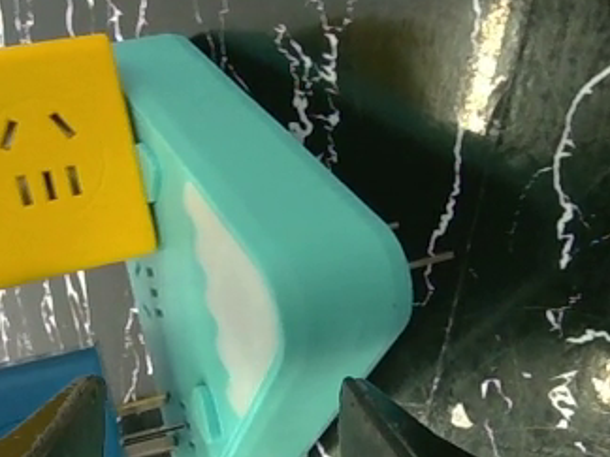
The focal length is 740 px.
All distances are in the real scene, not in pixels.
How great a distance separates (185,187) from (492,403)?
0.284ft

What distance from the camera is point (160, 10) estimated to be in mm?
247

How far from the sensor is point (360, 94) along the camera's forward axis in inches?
7.27

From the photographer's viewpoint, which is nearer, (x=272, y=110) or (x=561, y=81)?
(x=561, y=81)

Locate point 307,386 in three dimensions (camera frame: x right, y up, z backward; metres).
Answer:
(0.000, -0.034, -0.157)

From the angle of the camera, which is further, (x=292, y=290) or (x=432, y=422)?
(x=432, y=422)

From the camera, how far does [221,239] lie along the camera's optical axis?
0.157 metres

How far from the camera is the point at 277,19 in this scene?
0.203m

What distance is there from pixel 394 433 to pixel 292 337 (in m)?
0.037

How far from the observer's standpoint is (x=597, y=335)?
0.485 ft

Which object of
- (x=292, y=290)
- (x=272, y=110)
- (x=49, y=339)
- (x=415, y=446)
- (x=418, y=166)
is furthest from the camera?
(x=49, y=339)

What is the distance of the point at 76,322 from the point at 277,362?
256 millimetres

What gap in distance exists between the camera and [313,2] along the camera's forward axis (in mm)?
191

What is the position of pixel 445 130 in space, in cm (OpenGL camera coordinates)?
(3.0, 2.1, -16.7)

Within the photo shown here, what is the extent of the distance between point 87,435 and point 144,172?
85 millimetres

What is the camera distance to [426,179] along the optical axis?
0.570 feet

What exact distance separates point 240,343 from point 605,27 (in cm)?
9.2

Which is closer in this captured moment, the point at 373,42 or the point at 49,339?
the point at 373,42

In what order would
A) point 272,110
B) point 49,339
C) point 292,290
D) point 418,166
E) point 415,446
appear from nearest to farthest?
1. point 415,446
2. point 292,290
3. point 418,166
4. point 272,110
5. point 49,339

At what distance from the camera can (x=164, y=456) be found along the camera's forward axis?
32.0 cm

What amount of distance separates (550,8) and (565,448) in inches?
3.49

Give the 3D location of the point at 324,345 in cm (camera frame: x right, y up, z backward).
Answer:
(0.4, -2.3, -14.5)

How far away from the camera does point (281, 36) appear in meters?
0.203
